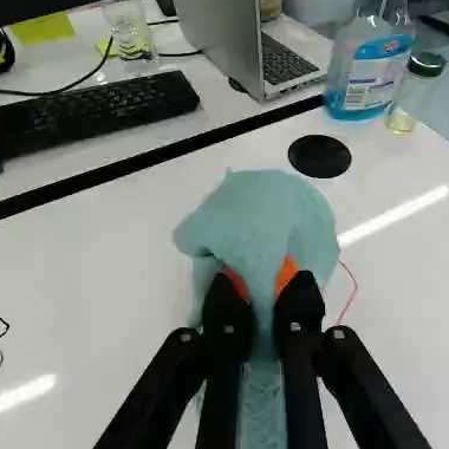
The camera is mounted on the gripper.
I'm about to grab the round black disc at pixel [316, 156]. How wide is it?

Approximately 8.8 cm.

